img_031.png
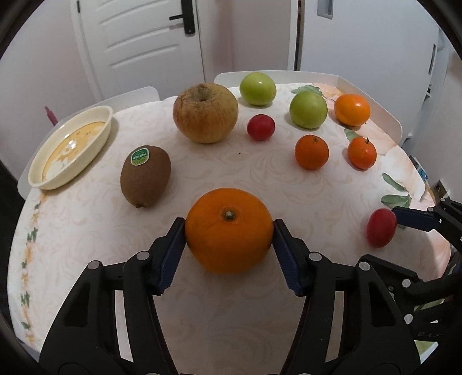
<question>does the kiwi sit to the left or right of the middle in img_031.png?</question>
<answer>left</answer>
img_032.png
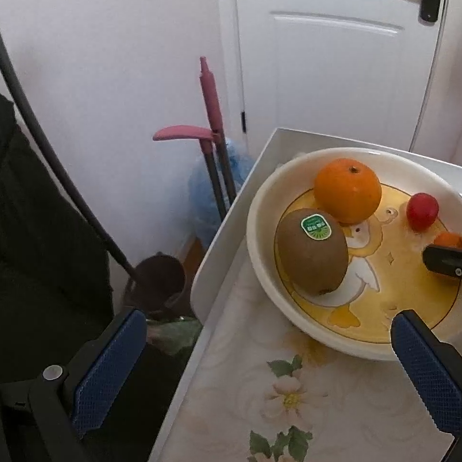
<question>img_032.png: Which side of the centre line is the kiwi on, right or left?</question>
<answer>right</answer>
